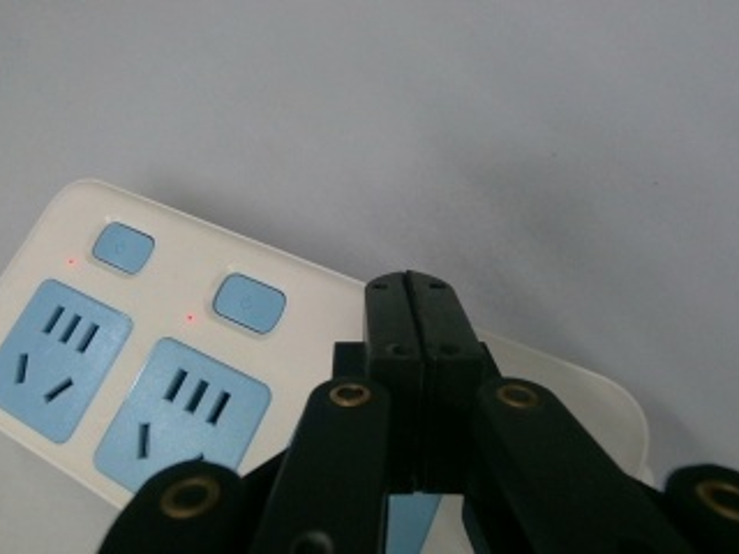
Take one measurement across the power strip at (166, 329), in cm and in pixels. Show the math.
Real size ≈ 6.9 cm
Edges: (71, 474), (230, 233)
Size in pixels = sqrt((230 - 71)^2 + (474 - 233)^2) = 289 px
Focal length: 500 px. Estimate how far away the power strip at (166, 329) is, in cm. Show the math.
Depth = focal length * real size / size in pixels = 500 * 6.9 / 289 = 11.9 cm
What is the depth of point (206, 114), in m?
0.185
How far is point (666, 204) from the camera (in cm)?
13.9
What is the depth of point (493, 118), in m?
0.159
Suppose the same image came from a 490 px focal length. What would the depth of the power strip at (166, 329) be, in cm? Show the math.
Depth = focal length * real size / size in pixels = 490 * 6.9 / 289 = 11.7 cm
